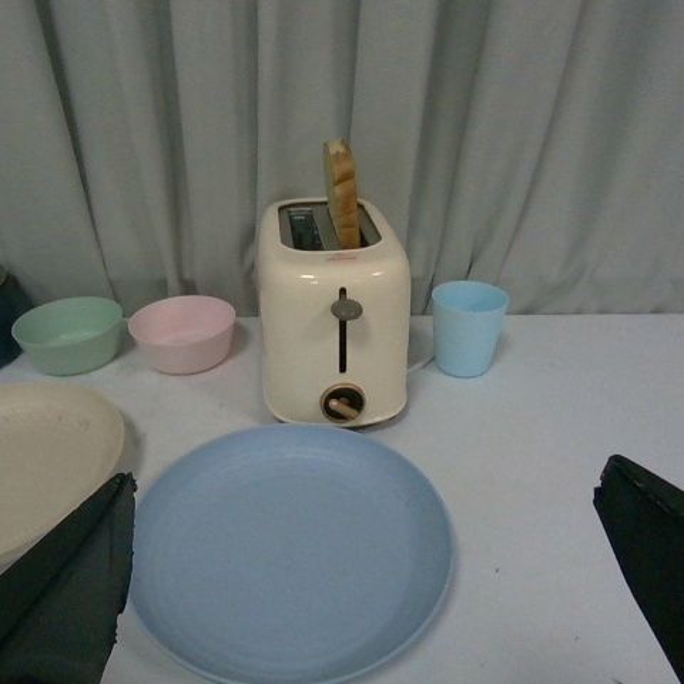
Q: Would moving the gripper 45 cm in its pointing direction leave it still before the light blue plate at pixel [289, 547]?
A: No
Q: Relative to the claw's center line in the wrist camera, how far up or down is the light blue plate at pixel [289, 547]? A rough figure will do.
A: 26 cm down
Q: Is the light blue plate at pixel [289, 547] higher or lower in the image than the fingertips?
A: Lower
